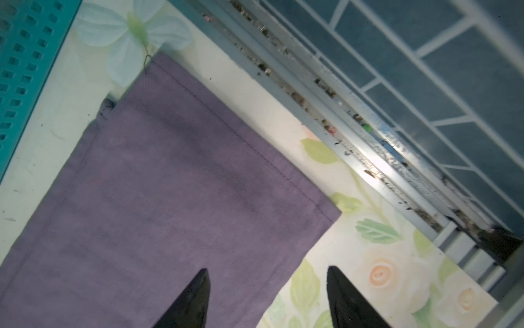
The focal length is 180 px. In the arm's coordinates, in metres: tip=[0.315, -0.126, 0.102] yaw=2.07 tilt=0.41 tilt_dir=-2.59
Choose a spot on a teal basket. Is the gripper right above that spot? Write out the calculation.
Teal basket: at (44, 37)
Where the gripper would land: (267, 216)
Offset right in the image ≈ -0.194 m
Offset up in the image ≈ 0.152 m
Image right, in the arm's axes = (cos(yaw), sin(yaw)) = (cos(2.07), sin(2.07)) = (-0.479, 0.878)
Image up, in the arm's axes = (-sin(yaw), cos(yaw)) = (-0.878, -0.479)
Move = offset right × image right + offset up × image up = -0.194 × (-0.479, 0.878) + 0.152 × (-0.878, -0.479) = (-0.041, -0.243) m
Target = tip + move = (0.315, -0.126) + (-0.041, -0.243) = (0.274, -0.369) m
Length of the move = √((-0.041)² + (-0.243)²) = 0.246 m
Lined up (within 0.02 m)? 0.246 ≥ 0.02, so no
